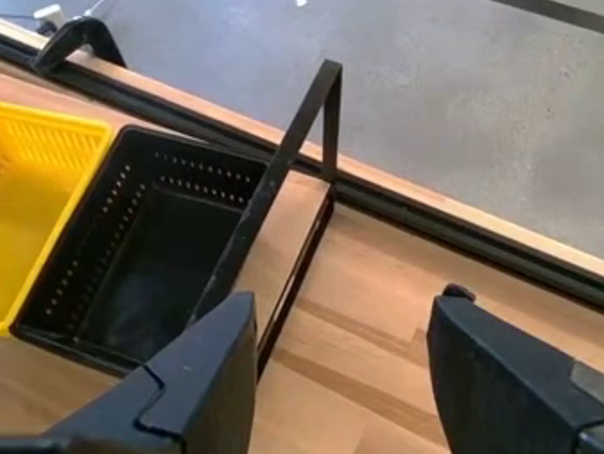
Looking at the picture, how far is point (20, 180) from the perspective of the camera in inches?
18.93

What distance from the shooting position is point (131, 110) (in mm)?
533

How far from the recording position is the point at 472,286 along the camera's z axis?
0.455 metres

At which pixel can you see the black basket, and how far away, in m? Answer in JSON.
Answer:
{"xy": [147, 257], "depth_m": 0.421}

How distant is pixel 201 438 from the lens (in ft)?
0.206

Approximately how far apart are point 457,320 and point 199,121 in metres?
0.457

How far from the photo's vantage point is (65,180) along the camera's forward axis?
1.548 ft

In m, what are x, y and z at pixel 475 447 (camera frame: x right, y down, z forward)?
(0.025, 0.032, 0.085)

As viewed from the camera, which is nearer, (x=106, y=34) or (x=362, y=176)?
(x=362, y=176)

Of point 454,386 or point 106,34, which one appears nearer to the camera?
point 454,386

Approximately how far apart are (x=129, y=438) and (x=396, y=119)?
166.3 centimetres

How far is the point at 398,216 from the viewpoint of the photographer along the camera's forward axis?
18.70 inches

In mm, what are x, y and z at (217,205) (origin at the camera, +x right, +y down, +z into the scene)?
(-63, -16, 434)

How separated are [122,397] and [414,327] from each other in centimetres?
39.5

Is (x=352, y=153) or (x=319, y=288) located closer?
(x=319, y=288)

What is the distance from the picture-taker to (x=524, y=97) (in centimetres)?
167.9

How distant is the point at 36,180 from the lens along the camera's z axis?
1.568ft

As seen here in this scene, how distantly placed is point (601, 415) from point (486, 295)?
40.6cm
